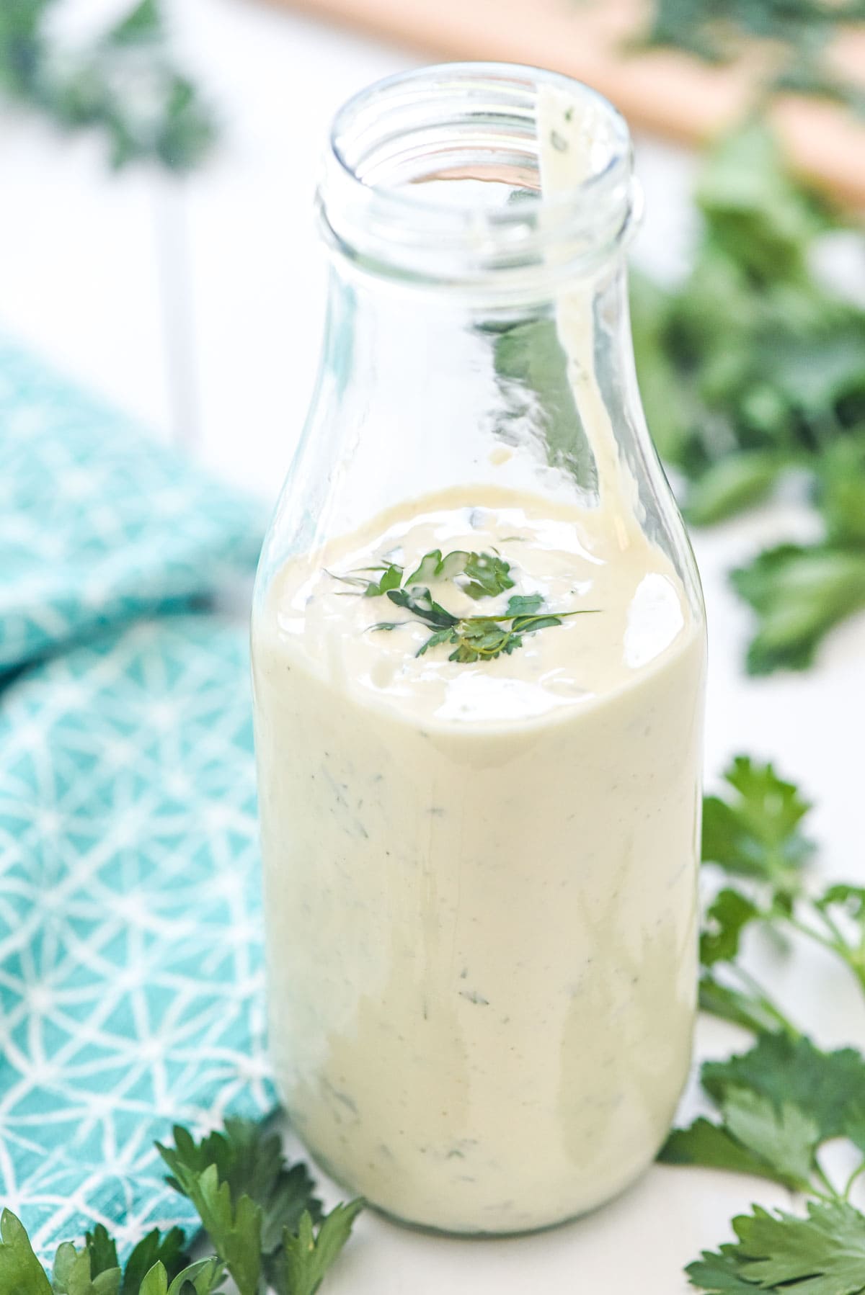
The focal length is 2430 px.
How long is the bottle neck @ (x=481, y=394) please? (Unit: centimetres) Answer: 4.5 cm
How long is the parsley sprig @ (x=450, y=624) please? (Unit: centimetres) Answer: 3.6 cm
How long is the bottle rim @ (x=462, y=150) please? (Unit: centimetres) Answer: 4.2 cm
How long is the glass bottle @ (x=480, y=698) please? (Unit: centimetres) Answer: 16.7 cm
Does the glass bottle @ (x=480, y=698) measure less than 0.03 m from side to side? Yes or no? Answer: no
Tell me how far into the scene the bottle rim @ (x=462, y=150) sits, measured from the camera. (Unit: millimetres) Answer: 346 mm
